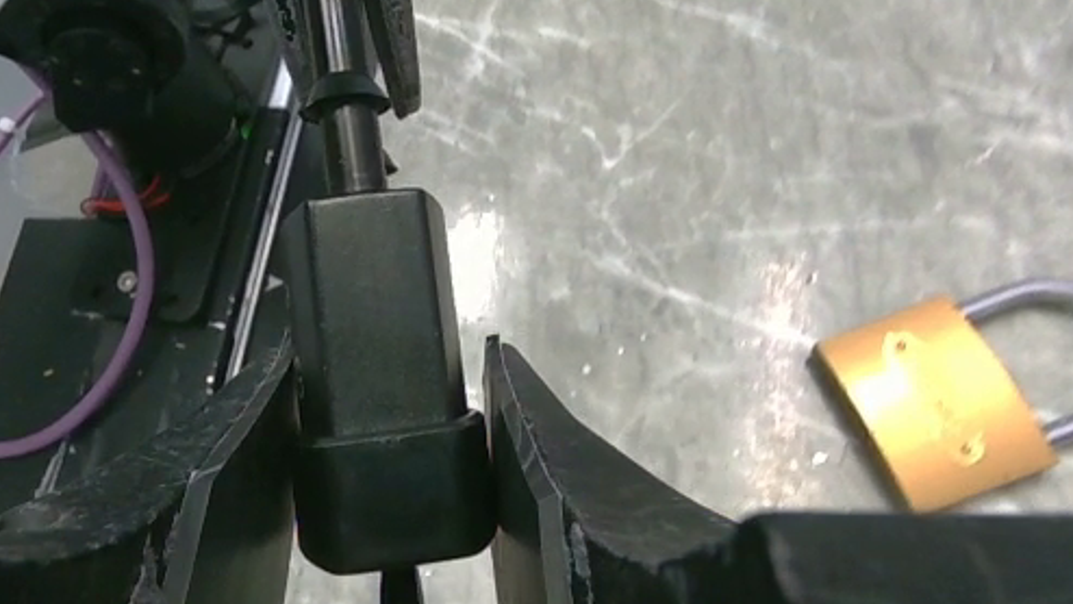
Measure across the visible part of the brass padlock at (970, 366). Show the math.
Real span ≈ 6.4 cm
Endpoints: (946, 299), (1013, 480)
Span in the image = √((1013 - 946)² + (480 - 299)²) = 193 px
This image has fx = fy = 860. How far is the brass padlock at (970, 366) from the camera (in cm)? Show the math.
Distance from the camera = focal length · real span / span in the image = 860 · 6.4 / 193 = 28.5 cm
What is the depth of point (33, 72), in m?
0.339
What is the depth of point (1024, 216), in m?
0.326
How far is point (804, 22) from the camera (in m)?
0.381
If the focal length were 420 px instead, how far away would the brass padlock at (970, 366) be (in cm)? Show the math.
Distance from the camera = focal length · real span / span in the image = 420 · 6.4 / 193 = 13.9 cm
